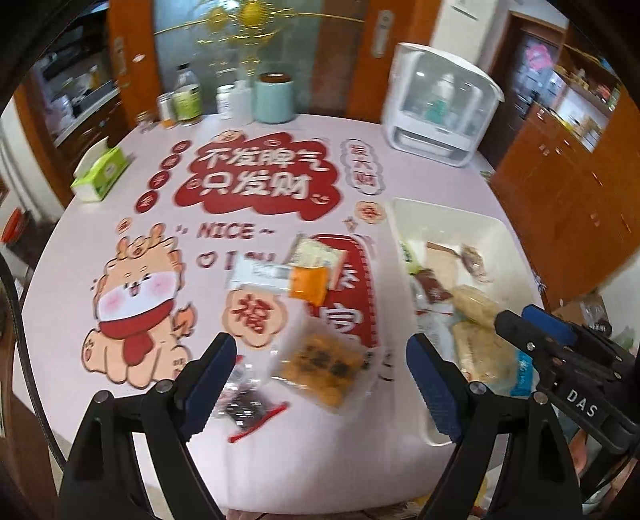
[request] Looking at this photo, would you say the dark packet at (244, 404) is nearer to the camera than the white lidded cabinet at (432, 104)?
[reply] Yep
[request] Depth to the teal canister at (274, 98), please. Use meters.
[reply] 0.500 meters from the camera.
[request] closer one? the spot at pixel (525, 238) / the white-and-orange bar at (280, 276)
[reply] That's the white-and-orange bar at (280, 276).
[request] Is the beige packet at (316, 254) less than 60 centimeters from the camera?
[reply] Yep
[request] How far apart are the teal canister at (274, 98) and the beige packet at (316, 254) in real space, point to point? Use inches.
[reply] Best guess: 17.7 inches.
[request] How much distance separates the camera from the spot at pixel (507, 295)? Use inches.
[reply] Maybe 12.9 inches.
